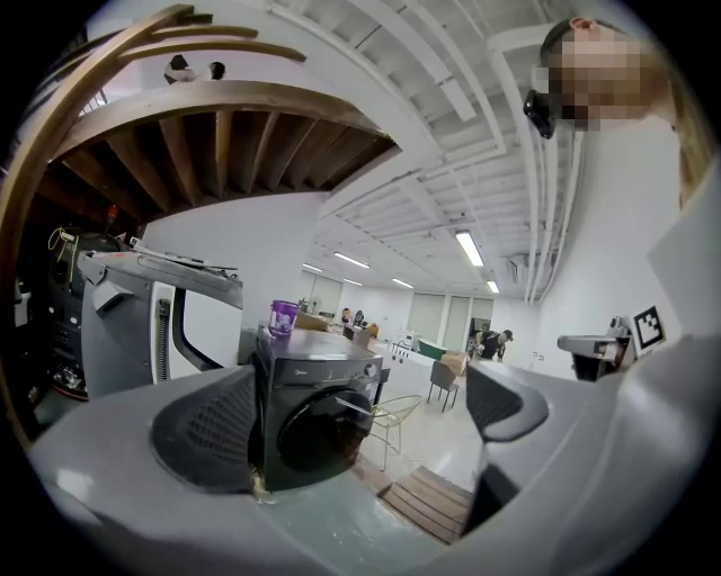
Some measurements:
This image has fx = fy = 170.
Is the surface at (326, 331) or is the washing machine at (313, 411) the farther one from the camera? the surface at (326, 331)
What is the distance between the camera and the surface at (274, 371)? about 52.8 cm
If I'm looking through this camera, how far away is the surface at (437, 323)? about 536.4 cm
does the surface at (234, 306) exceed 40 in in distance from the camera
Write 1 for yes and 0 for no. 0
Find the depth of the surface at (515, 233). about 193.8 cm
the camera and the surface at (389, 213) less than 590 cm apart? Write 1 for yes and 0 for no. 1
